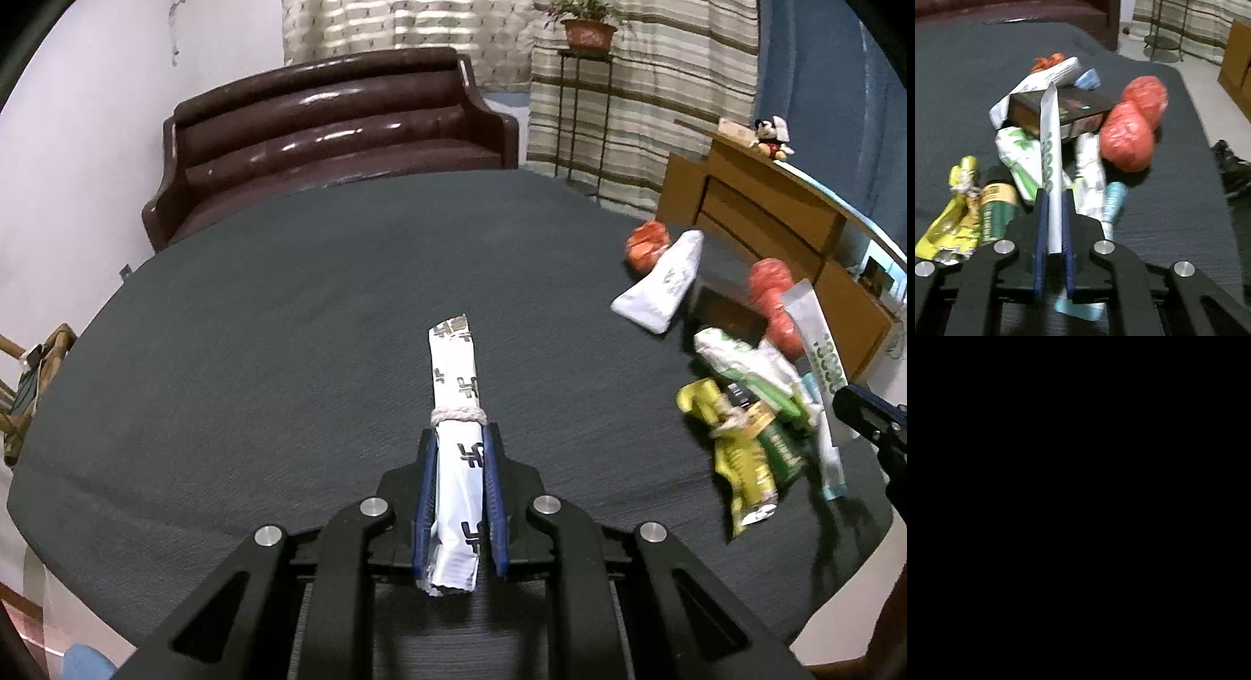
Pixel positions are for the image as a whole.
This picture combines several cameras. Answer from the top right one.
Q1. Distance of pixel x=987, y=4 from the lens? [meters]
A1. About 1.471 m from the camera.

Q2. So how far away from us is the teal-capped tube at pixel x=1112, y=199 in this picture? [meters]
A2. It's roughly 0.151 m from the lens.

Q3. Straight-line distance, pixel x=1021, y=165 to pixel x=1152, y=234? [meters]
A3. approx 0.093 m

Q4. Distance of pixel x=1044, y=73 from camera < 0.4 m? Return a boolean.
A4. true

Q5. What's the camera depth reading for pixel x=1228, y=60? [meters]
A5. That's 1.291 m.

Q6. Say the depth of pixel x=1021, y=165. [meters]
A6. 0.160 m.

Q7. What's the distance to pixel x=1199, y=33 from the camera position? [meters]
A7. Roughly 1.564 m.

